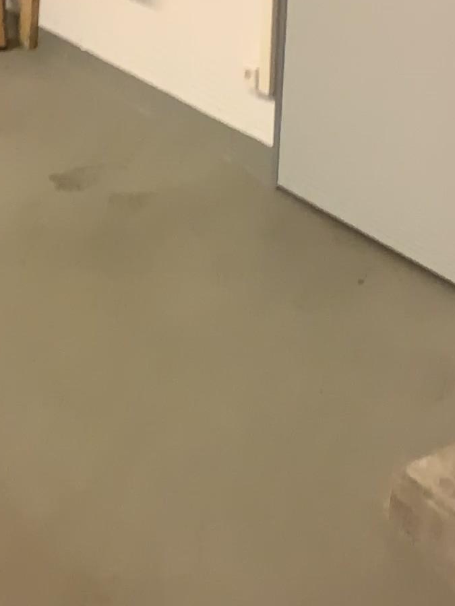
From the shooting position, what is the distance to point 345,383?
8.34 ft

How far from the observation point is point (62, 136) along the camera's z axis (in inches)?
152

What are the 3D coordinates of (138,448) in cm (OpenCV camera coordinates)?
(-19, 31, 230)

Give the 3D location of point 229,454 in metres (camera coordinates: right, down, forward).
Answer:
(0.00, 0.32, 2.29)

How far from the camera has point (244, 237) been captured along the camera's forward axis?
3.20m

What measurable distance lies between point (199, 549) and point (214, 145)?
2.01 meters

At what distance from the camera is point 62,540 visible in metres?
2.06

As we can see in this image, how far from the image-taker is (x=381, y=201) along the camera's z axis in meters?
3.05

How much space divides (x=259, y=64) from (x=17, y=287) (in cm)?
107

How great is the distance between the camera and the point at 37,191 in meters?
3.46

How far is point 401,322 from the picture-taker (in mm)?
2793

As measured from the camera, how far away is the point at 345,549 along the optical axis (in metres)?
2.05

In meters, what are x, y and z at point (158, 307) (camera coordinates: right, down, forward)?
(-0.18, 0.01, 2.83)

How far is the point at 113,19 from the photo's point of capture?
4.06 meters
